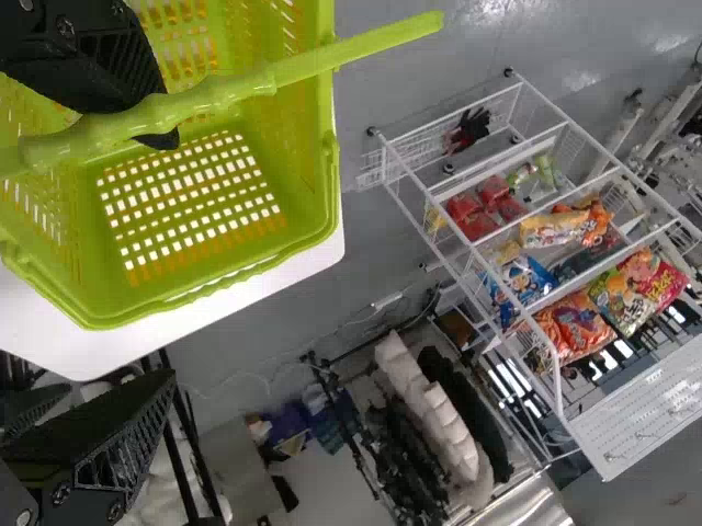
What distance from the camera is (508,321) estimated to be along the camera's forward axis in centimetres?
151.7

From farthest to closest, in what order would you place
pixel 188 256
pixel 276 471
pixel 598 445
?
1. pixel 276 471
2. pixel 598 445
3. pixel 188 256

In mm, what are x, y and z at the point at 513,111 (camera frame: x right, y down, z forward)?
(803, -726, 2104)

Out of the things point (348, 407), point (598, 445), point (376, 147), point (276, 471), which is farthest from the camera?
point (276, 471)

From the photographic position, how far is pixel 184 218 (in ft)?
1.47

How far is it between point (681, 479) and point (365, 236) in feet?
17.86

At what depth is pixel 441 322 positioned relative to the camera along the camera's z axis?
3950 mm

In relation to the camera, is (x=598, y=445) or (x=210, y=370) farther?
(x=210, y=370)

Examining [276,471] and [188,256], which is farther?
[276,471]

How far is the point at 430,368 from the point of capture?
3406 millimetres

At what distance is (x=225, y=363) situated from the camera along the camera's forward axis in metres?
2.87

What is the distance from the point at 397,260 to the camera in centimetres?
291.1

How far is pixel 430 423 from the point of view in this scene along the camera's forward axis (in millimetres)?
3089

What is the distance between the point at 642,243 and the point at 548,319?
0.44 metres

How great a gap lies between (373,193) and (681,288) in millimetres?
1342

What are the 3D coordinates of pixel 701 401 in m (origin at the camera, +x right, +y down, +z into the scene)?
(1.169, 0.476, 1.421)

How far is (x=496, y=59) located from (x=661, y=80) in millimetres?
1739

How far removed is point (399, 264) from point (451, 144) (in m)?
1.24

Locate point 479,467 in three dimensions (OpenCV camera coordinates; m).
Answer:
(0.894, 1.441, 2.951)

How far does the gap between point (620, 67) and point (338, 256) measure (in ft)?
7.75

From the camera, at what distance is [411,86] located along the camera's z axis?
1684 mm

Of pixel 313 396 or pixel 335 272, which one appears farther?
pixel 313 396

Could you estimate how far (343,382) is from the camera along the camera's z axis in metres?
3.83
